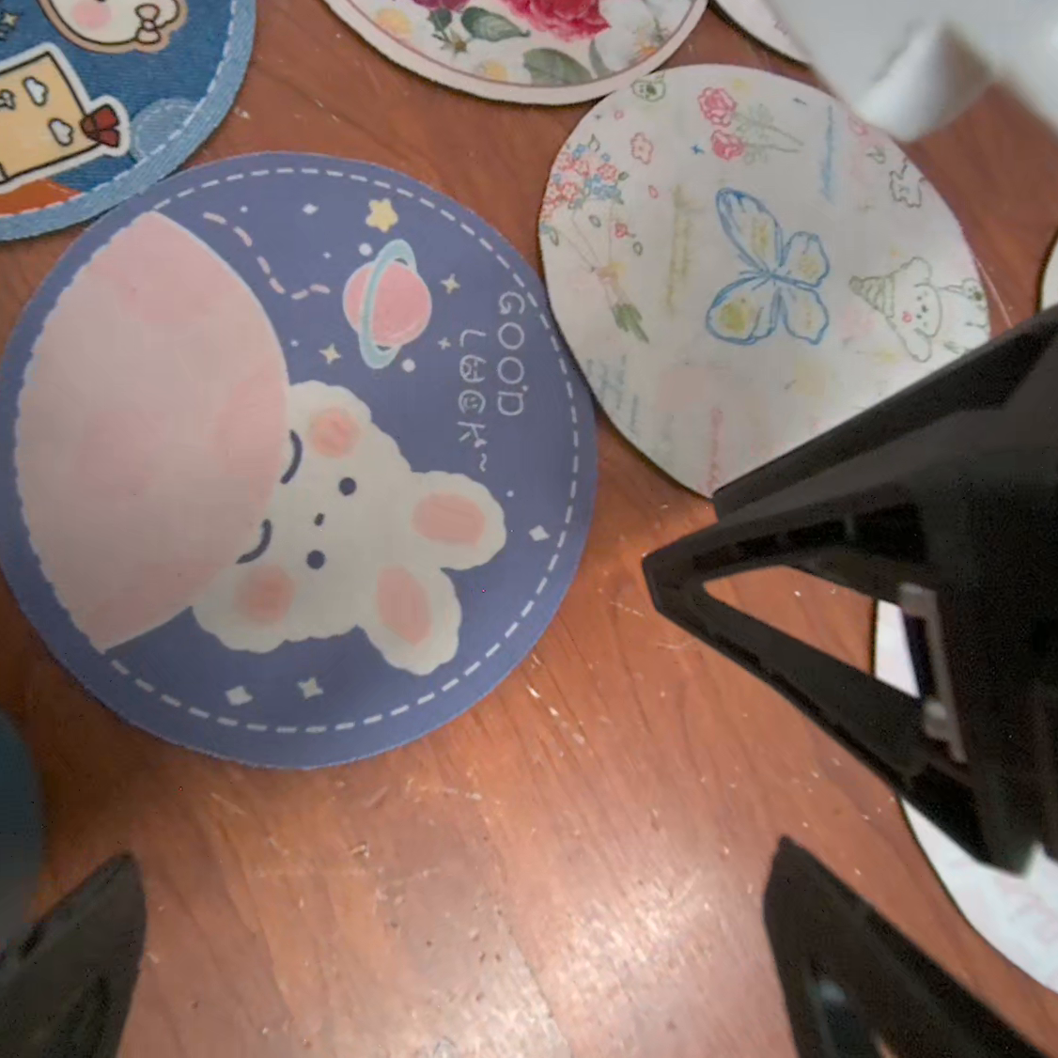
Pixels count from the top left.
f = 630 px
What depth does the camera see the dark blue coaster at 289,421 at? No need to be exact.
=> It's 194 millimetres away.
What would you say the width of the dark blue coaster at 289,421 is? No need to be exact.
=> 177 millimetres, roughly.
